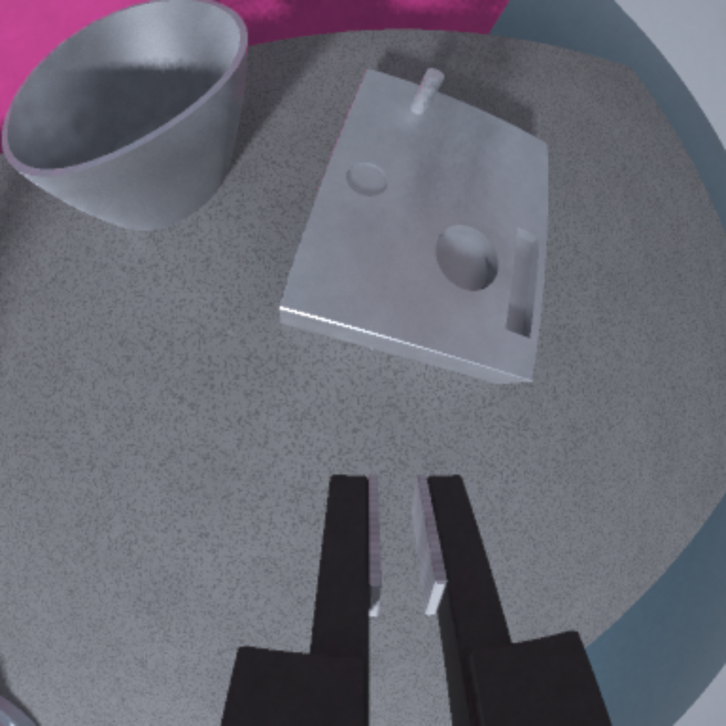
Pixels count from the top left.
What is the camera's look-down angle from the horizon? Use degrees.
78 degrees

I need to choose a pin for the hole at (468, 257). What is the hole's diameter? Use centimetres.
4 cm

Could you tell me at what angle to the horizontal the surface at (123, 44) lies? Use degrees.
83 degrees

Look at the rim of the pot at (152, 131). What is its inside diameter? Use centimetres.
12 cm

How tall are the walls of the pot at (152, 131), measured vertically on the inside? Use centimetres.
9 cm

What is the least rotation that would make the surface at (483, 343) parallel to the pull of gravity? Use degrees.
90 degrees

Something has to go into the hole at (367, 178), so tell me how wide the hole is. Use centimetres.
2 cm

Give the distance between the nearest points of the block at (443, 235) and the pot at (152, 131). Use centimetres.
5 cm

